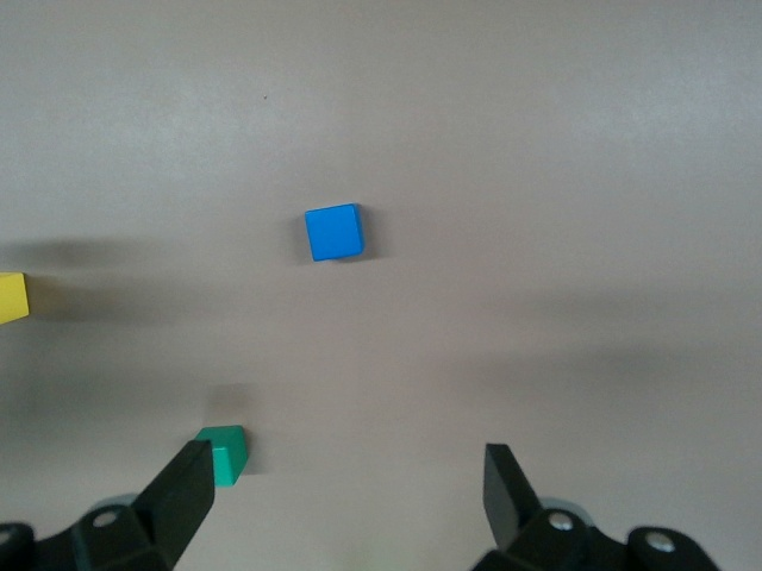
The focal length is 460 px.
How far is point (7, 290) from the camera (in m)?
0.497
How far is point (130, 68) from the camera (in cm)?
46.9
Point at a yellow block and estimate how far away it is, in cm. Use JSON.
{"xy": [14, 306], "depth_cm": 50.6}
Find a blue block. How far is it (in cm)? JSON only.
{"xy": [335, 226], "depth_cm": 44.5}
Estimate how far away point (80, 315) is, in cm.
52.7
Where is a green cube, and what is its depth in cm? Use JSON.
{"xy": [229, 440], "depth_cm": 52.0}
